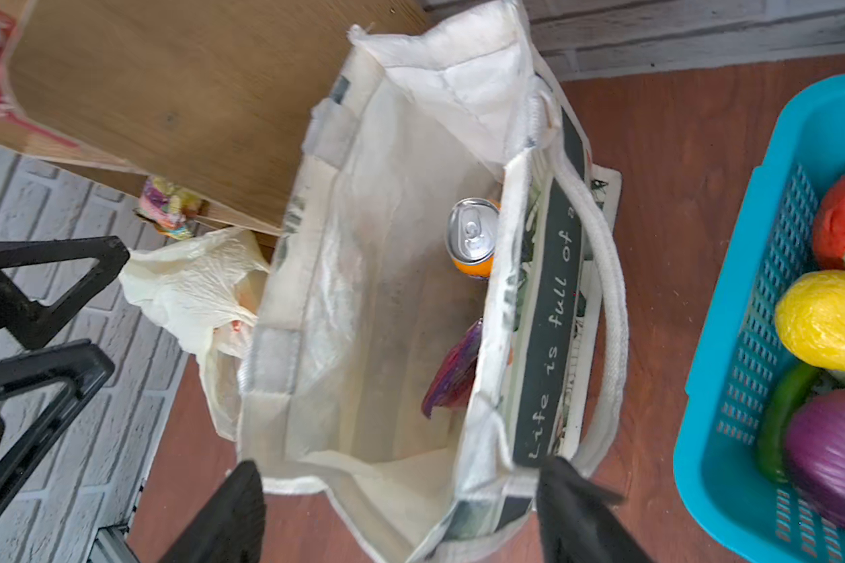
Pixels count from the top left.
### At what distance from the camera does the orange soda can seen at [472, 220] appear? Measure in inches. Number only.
14.7

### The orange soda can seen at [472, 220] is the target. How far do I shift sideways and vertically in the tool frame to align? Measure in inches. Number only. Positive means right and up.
2.5, -3.0

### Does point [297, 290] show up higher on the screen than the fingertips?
yes

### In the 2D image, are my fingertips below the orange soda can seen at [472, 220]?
yes

